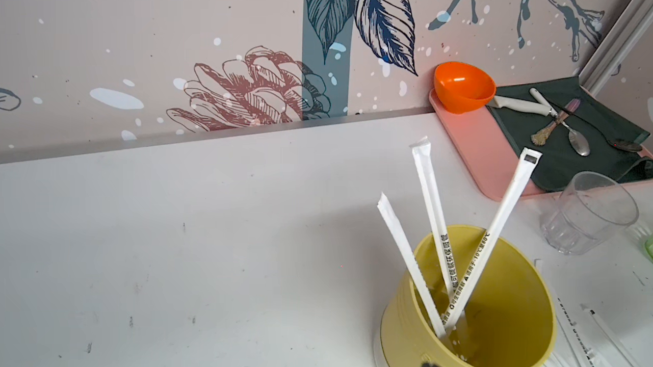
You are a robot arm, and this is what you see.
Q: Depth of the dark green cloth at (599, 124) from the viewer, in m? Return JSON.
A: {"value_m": 0.685}
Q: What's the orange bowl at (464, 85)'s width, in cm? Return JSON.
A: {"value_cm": 12.1}
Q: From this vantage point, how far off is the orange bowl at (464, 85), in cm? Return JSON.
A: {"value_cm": 66.4}
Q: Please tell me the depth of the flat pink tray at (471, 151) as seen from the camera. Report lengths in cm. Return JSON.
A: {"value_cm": 60.0}
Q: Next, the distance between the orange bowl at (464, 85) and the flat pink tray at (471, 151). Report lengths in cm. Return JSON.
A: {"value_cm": 14.2}
